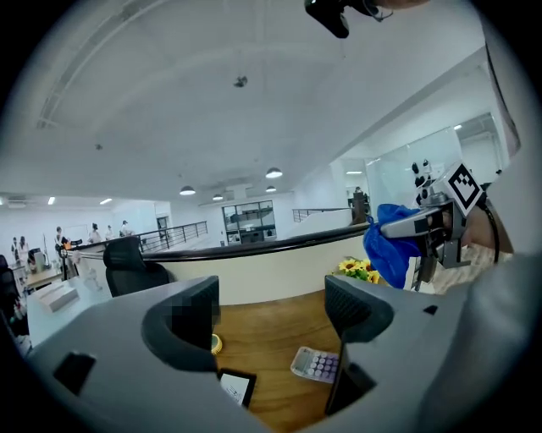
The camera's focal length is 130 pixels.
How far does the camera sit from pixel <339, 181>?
123.7 in.

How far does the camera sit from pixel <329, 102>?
74.3 in.

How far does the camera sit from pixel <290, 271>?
23.0 in.

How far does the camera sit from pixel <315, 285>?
23.4 in.

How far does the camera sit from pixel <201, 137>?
109.6 in.

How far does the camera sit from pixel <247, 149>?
147.8 in.

